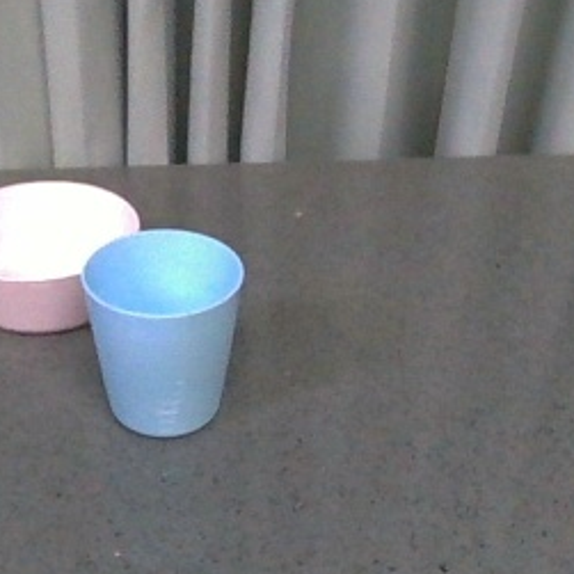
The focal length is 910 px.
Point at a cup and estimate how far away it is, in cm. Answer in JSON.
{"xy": [163, 289], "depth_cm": 46.8}
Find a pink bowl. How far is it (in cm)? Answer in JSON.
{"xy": [17, 245], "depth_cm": 58.2}
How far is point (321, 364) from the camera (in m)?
0.49
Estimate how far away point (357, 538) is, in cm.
39.1
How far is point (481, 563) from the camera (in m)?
0.38
